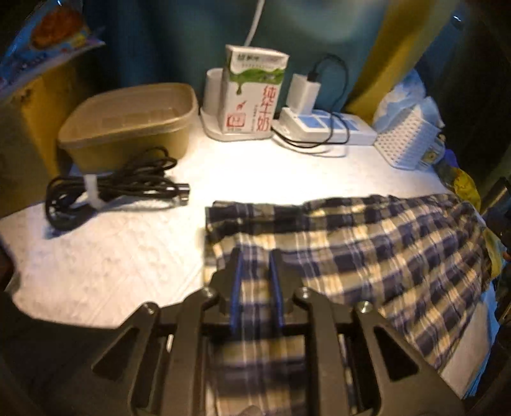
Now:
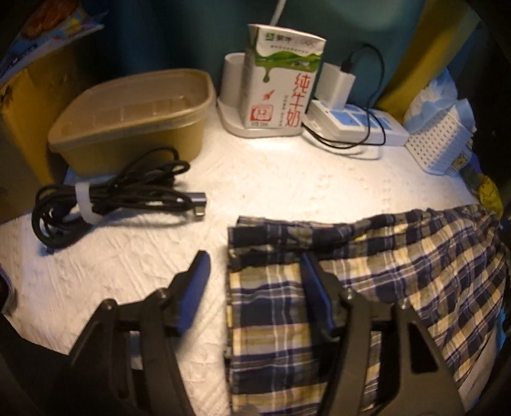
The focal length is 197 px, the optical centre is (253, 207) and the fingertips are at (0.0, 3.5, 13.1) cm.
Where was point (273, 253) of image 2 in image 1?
[243, 225]
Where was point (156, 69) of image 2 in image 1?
[148, 82]
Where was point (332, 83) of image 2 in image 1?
[299, 92]
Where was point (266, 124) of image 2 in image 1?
[240, 130]
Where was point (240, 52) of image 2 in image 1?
[219, 67]
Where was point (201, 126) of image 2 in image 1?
[187, 132]
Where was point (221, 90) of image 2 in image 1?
[203, 101]
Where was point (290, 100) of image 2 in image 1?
[259, 109]
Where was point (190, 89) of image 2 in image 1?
[177, 100]
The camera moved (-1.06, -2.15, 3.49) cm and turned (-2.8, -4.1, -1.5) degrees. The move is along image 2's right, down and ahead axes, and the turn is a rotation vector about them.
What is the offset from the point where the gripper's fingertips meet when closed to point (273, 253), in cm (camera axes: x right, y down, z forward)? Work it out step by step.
Same point in image 1: (243, 225)
Lens distortion: small
With the camera's turn undone = (243, 225) rotated by (2.8, 4.1, 1.5) degrees = (257, 215)
Shift in y = 215 - 253 = -38 px
Pixels from centre = 215 - 207 = 8 px
Depth = (focal length * move down - pixels from centre * move ahead) / shift = (197 * (-2.15) - 8 * 3.49) / (-38) = (-423.55 - 27.92) / (-38) = -451.47 / (-38) = 11.9 cm
Right of the camera = (x - centre x) * depth / focal length = (273 - 253) * 11.9 / 197 = 1.2 cm
Down from the camera = (y - centre y) * depth / focal length = (253 - 207) * 11.9 / 197 = 2.8 cm
Offset = (right, down, depth) - fingertips = (1.2, 2.8, 11.9) - (0.0, 3.5, 13.1) = (1.2, -0.7, -1.2) cm
Would the fingertips close on that exact spot? yes
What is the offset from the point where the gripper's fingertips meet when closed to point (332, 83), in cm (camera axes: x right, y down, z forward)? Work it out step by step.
Same point in image 1: (299, 92)
Lens distortion: too large to triangulate
Depth ≈ 20.0 cm
Right of the camera ≈ 10.1 cm
Down from the camera ≈ -15.7 cm
Offset = (right, down, depth) - fingertips = (10.1, -15.7, 20.0) - (0.0, 3.5, 13.1) = (10.1, -19.2, 6.9) cm
Would the fingertips close on that exact spot? no
